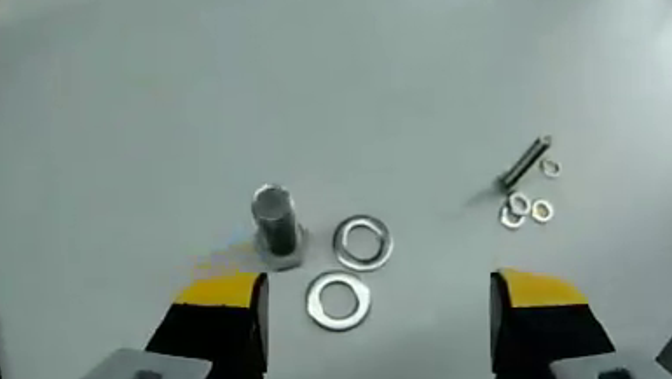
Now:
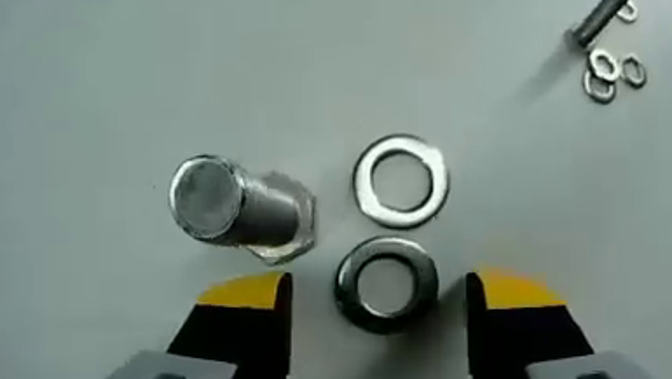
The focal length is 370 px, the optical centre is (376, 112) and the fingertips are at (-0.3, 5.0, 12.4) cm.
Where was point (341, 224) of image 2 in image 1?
[319, 257]
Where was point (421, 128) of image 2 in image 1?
[383, 216]
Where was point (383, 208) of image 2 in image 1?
[348, 255]
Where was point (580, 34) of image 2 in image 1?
[505, 179]
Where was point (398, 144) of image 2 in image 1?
[367, 222]
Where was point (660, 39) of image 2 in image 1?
[575, 191]
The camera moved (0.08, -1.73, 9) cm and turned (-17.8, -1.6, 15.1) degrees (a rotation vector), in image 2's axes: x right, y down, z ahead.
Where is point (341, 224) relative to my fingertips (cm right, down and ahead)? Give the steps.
Same point in image 1: (319, 257)
Lens distortion: too large to triangulate
Depth ≈ 13.4 cm
Right of the camera = (x - centre x) × depth / focal length = (341 - 376) × 13.4 / 370 = -1.3 cm
Down from the camera = (y - centre y) × depth / focal length = (224 - 112) × 13.4 / 370 = 4.1 cm
Offset = (right, down, depth) - fingertips = (-1.3, 4.1, 13.4) - (-0.3, 5.0, 12.4) = (-1.0, -0.9, 1.0) cm
Is that point where the fingertips would close? maybe
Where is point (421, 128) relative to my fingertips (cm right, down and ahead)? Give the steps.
Same point in image 1: (383, 216)
Lens distortion: too large to triangulate
Depth ≈ 14.8 cm
Right of the camera = (x - centre x) × depth / focal length = (421 - 376) × 14.8 / 370 = 1.8 cm
Down from the camera = (y - centre y) × depth / focal length = (128 - 112) × 14.8 / 370 = 0.6 cm
Offset = (right, down, depth) - fingertips = (1.8, 0.6, 14.8) - (-0.3, 5.0, 12.4) = (2.1, -4.4, 2.4) cm
Is that point where the fingertips would close? no
